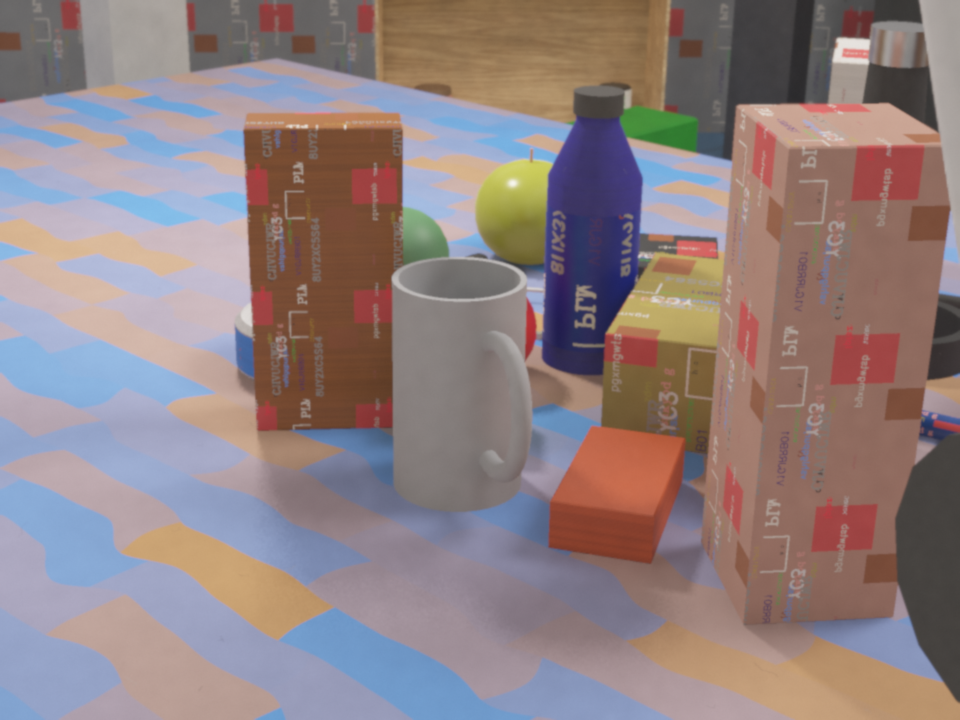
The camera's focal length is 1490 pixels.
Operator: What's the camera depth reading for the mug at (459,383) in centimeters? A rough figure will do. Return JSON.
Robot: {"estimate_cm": 72}
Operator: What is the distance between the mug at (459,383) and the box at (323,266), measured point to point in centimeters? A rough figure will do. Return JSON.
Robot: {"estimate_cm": 12}
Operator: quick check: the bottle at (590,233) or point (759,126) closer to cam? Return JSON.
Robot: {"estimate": "point (759,126)"}
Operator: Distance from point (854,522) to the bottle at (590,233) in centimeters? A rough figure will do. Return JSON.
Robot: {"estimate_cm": 29}
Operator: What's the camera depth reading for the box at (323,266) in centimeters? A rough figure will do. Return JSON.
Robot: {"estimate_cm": 80}
